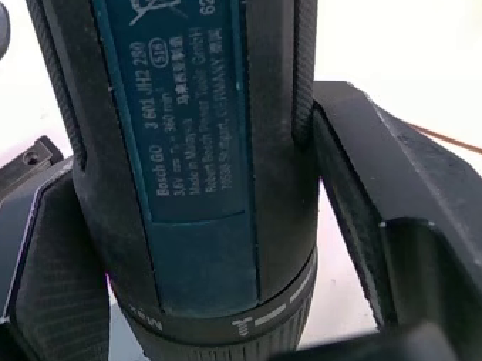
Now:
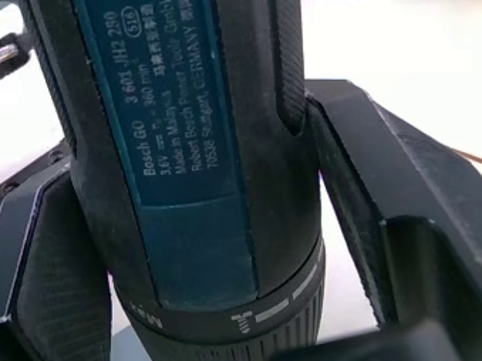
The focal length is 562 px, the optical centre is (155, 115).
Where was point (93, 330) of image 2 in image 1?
on the gripper
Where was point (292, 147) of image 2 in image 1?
on the gripper
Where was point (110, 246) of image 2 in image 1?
on the gripper
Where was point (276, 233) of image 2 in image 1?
on the gripper
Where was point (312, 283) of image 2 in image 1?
on the gripper
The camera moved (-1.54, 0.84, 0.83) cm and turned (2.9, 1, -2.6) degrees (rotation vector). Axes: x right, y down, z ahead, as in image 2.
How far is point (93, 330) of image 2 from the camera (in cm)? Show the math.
In image 1: it moves with the camera, so can't triangulate
Estimated depth ≈ 7.6 cm
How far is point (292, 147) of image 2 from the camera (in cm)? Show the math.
In image 1: it moves with the camera, so can't triangulate
Estimated depth ≈ 7.2 cm
